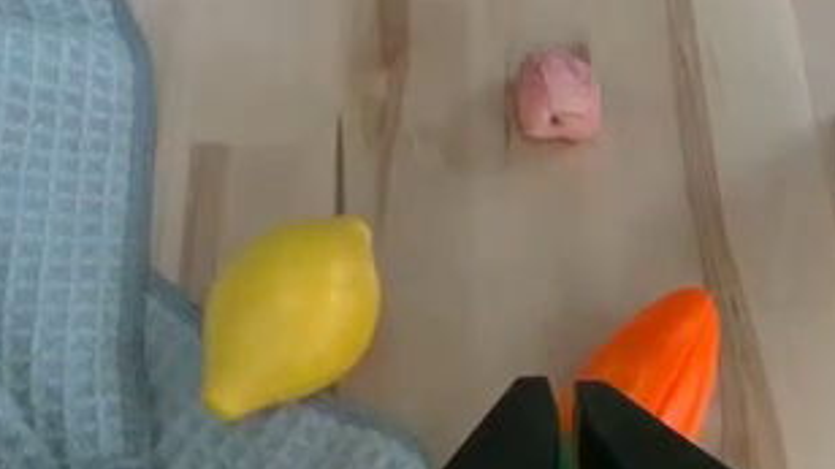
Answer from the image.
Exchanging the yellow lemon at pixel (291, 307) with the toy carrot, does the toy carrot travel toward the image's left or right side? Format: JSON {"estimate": "left"}
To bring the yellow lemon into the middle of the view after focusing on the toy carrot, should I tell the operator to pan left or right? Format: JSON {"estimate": "left"}
